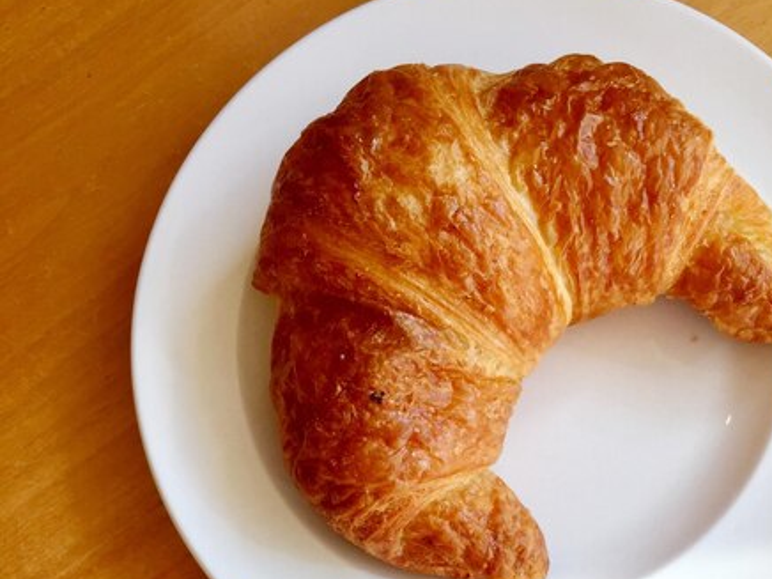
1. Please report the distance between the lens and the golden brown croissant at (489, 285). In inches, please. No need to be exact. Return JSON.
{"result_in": 16}
